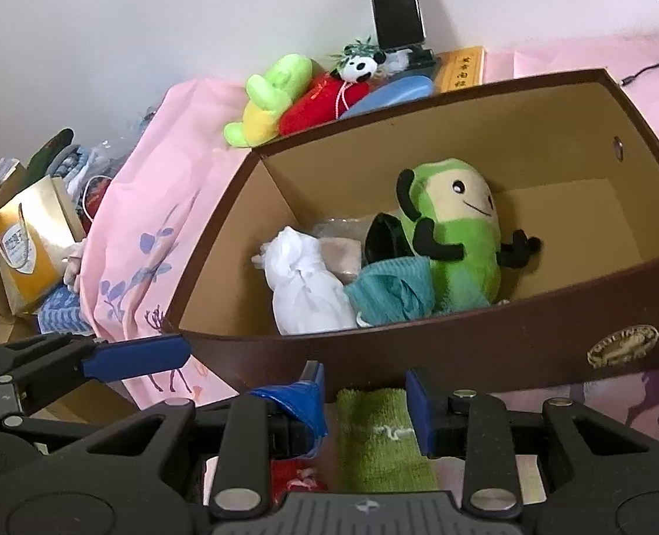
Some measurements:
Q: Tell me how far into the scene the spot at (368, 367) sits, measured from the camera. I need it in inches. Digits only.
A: 9.0
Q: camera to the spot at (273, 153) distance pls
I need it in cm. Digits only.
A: 39.3
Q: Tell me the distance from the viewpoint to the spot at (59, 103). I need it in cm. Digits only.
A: 99.9
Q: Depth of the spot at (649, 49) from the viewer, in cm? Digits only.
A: 43.5
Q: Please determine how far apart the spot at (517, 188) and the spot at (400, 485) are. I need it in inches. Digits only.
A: 10.9
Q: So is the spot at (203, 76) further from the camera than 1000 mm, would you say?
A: no
